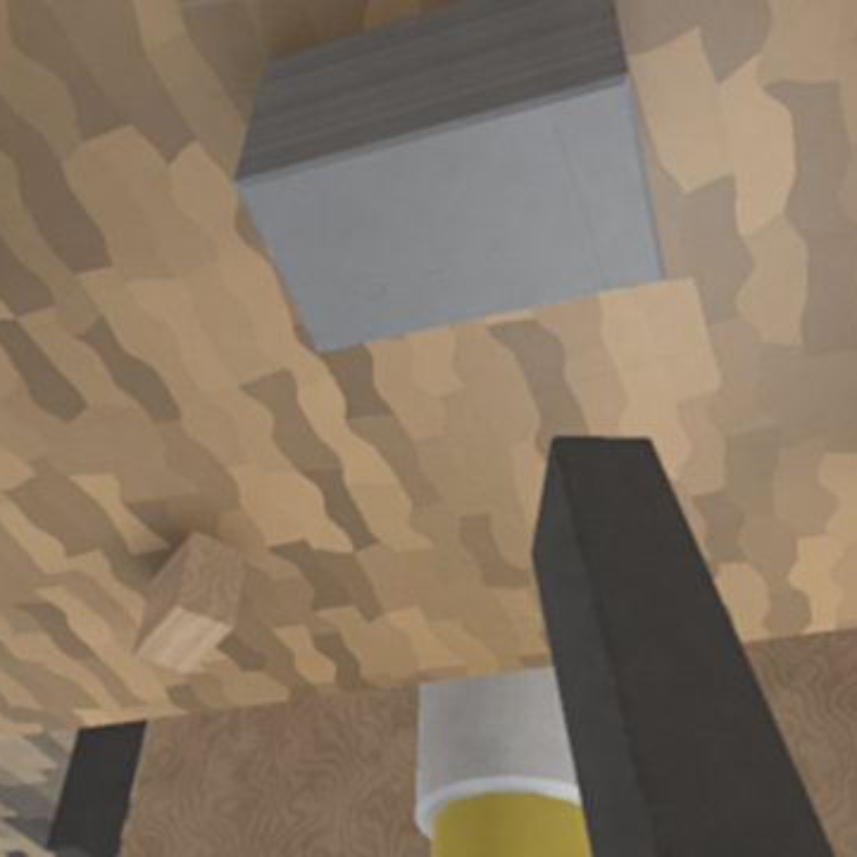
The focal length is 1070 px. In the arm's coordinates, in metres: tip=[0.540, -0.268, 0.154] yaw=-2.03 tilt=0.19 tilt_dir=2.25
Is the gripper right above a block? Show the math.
Block: at (451, 170)
Spot straight below the gripper: above the picture
Error right in the picture ≈ 0.023 m
Error up in the picture ≈ -0.029 m
Picture right, in the arm's axes = (cos(yaw), sin(yaw)) = (cos(-2.03), sin(-2.03)) = (-0.443, -0.896)
Picture up, in the arm's axes = (-sin(yaw), cos(yaw)) = (0.896, -0.443)
Move = error right · picture right + error up · picture up = 0.023 · (-0.443, -0.896) + (-0.029) · (0.896, -0.443) = (-0.036, -0.008) m
New position = tip + move = (0.540, -0.268) + (-0.036, -0.008) = (0.504, -0.276) m
Length of the move = √((-0.036)² + (-0.008)²) = 0.037 m
Lined up (within 0.02 m)? 0.037 ≥ 0.02, so no
